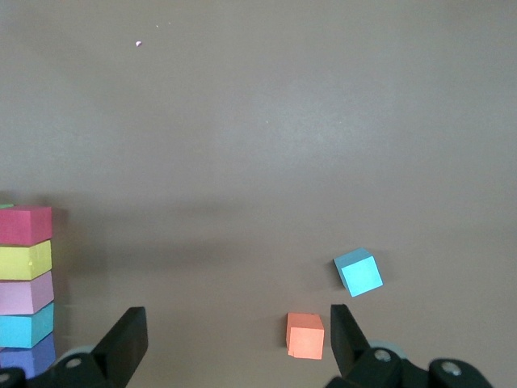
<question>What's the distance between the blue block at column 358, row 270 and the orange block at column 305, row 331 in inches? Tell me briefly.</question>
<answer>approx 5.9 inches</answer>
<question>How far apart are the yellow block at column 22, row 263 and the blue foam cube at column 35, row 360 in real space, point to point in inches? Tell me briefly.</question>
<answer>I get 7.3 inches.</answer>
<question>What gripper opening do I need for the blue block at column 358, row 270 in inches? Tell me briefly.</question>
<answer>Something like 2.7 inches.</answer>
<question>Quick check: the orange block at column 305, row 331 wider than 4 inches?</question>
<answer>No.</answer>
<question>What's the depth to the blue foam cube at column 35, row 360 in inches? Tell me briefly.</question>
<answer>It's roughly 22.3 inches from the lens.</answer>
